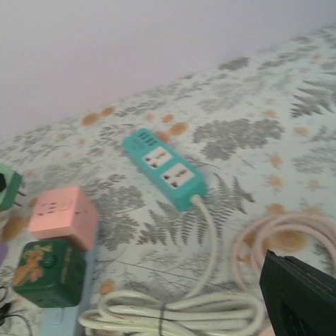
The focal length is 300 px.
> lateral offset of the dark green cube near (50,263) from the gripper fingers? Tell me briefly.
Close to 8.3cm to the left.
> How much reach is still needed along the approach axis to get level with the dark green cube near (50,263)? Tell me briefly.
Around 16.2cm forward.
